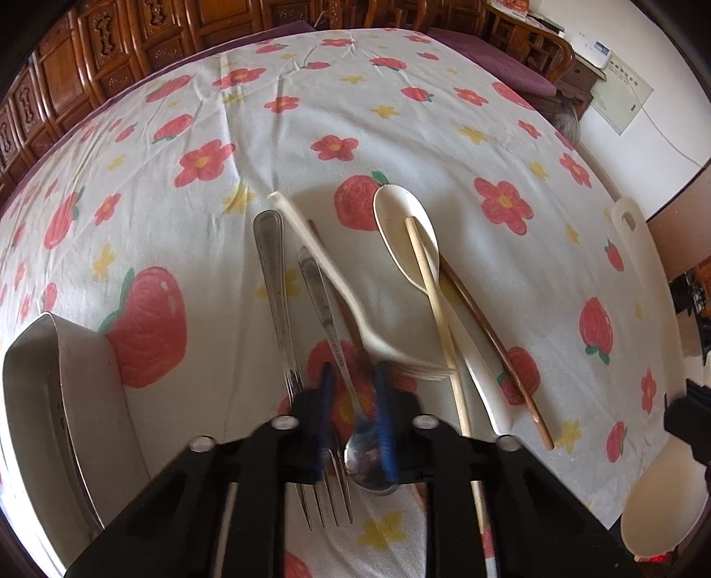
**How much distance separates the camera from the spot at pixel [306, 315]?
Options: 14.2 cm | 3.5 cm | 5.5 cm | 8.9 cm**
14.2 cm

**Please tell me the depth of the spot at pixel [470, 294] as seen from the camera.
Options: 15.1 cm | 25.9 cm**
15.1 cm

**How far from the spot at pixel [268, 141] is the spot at pixel [398, 455]?
Options: 98.9 cm | 47.2 cm | 22.5 cm | 207.3 cm**
22.5 cm

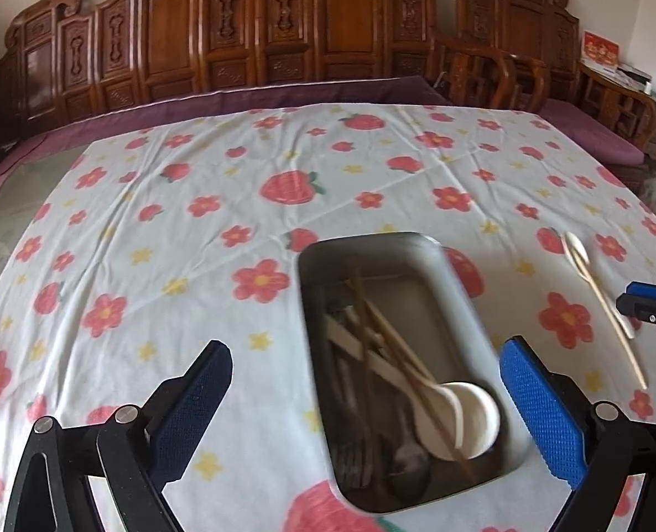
**How much distance separates the camera from the spot at pixel [478, 152]?
Options: 14.5 cm | 27.3 cm | 51.2 cm**
51.2 cm

**Please tell me the depth of the spot at pixel [326, 164] as seen from the camera.
Options: 47.1 cm | 102.3 cm**
47.1 cm

**How far from the spot at pixel [474, 444] is the spot at pixel [478, 152]?
Options: 48.0 cm | 75.6 cm | 119.0 cm**
48.0 cm

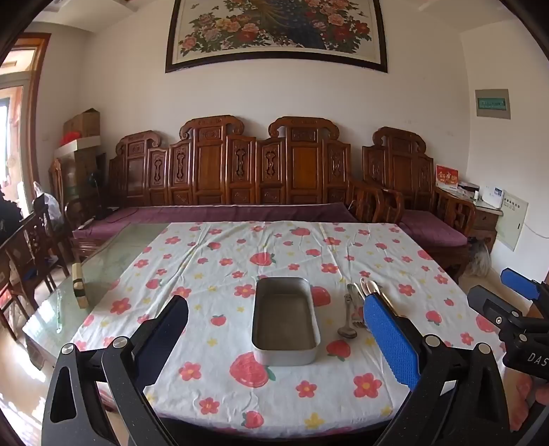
**How much distance separates the camera from the spot at pixel [230, 116]?
Options: 249.3 cm | 425.1 cm | 85.8 cm | 146.2 cm**
146.2 cm

**Please tell me the depth of the spot at pixel [285, 376] as seen from the camera.
Options: 67.3 cm | 21.0 cm | 31.0 cm | 45.7 cm**
31.0 cm

**How far from the spot at pixel [263, 347] is the spot at pixel [129, 269]?
Options: 51.9 cm | 97.3 cm | 14.7 cm | 27.6 cm**
51.9 cm

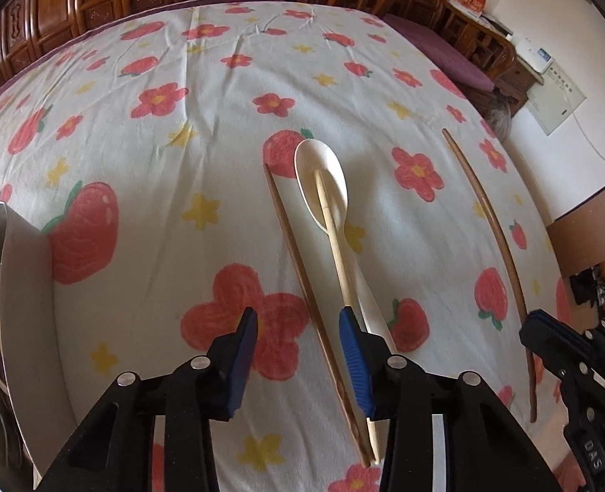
**How much distance separates the camera from the spot at pixel [132, 353]?
Options: 21.9 cm | 5.7 cm | 11.2 cm**
11.2 cm

**Please tell me the depth of the spot at pixel [323, 465] as seen from the camera.
Options: 5.7 cm | 1.6 cm | 10.7 cm | 3.0 cm**
10.7 cm

**How far from the spot at pixel [466, 110] is the spot at pixel [132, 353]?
Options: 46.0 cm | 24.9 cm | 13.5 cm | 84.9 cm**
46.0 cm

